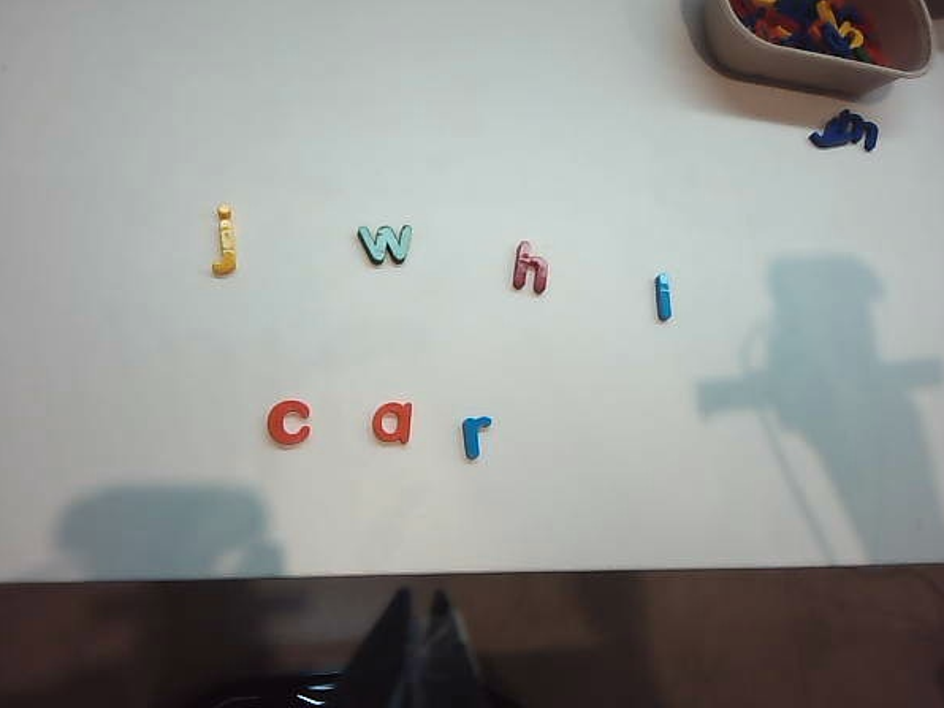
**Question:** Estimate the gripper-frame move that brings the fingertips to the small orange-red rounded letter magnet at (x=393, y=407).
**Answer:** left 4.9 cm, down 16.1 cm, forward 27.6 cm

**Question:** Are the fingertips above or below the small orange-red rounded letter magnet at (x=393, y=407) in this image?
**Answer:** below

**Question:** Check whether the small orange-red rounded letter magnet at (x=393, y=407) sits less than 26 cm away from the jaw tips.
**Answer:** no

